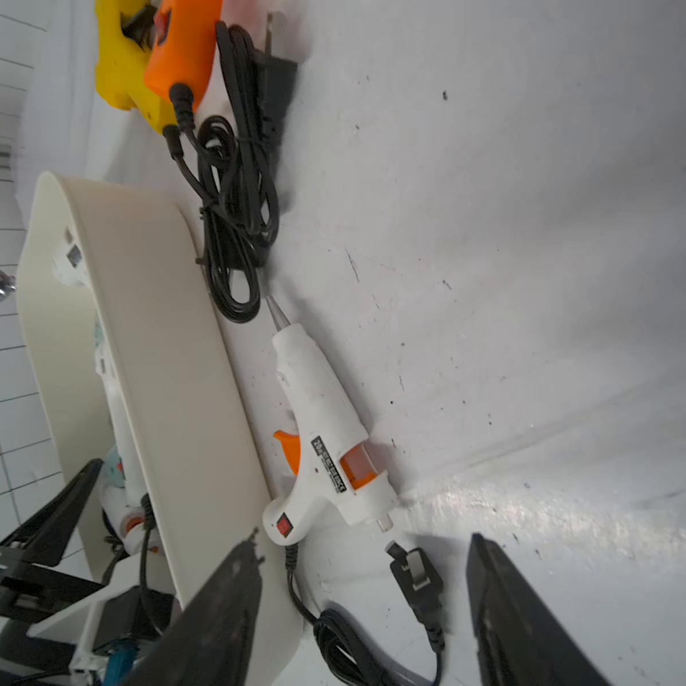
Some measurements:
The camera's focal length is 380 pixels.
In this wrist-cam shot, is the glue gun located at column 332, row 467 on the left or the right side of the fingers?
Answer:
Left
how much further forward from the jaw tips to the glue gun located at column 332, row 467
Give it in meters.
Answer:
0.085 m
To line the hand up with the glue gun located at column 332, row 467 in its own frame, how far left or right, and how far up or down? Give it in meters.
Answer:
Left: 0.018 m, down: 0.051 m
